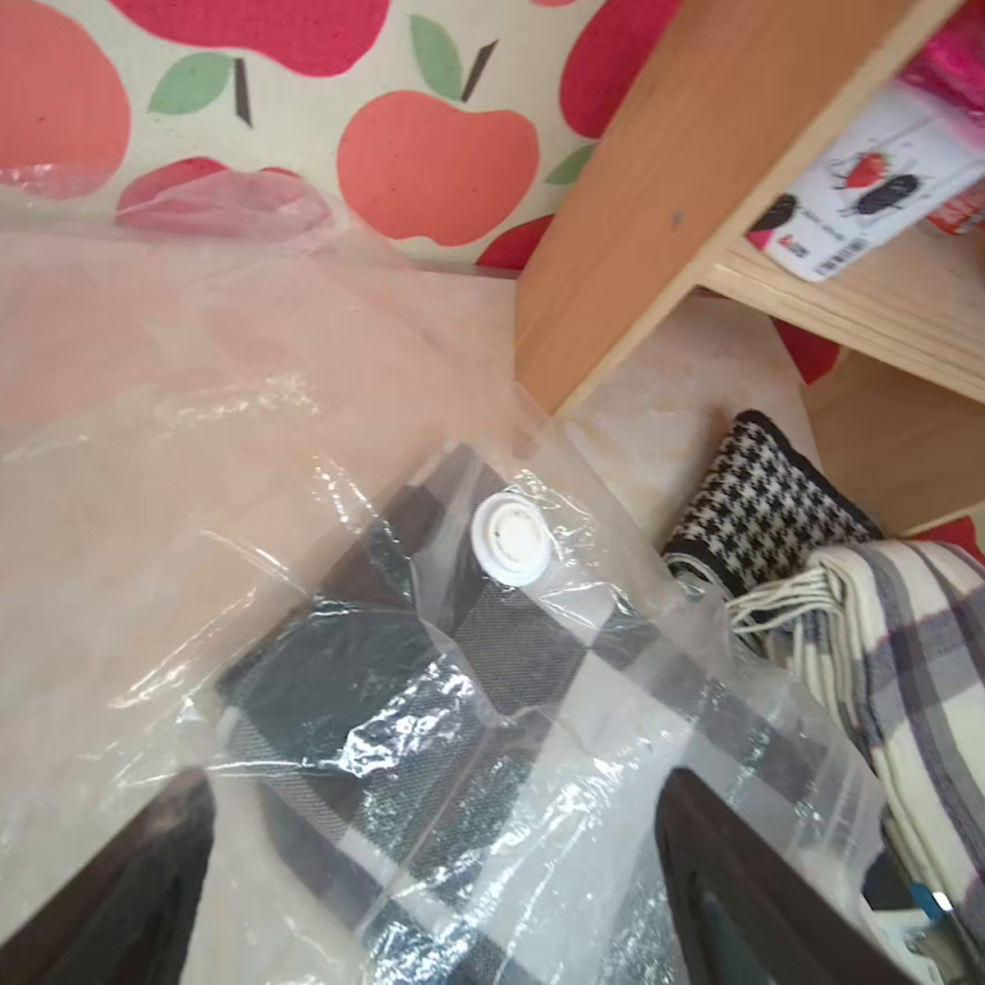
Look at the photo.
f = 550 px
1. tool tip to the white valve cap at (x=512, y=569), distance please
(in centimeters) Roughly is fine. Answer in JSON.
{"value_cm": 26}
